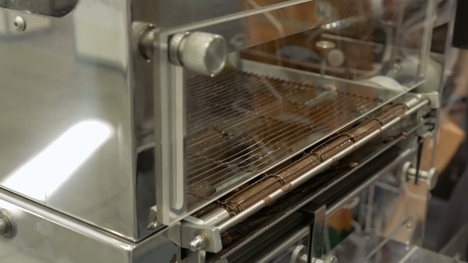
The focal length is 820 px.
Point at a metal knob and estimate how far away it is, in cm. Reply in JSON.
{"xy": [199, 52], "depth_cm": 60.9}
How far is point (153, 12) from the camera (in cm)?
62.0
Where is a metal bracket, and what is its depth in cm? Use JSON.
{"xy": [200, 236], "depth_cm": 68.8}
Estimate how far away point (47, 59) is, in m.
0.665
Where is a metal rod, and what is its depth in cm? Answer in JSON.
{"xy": [313, 172], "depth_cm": 81.3}
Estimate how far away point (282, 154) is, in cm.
82.3
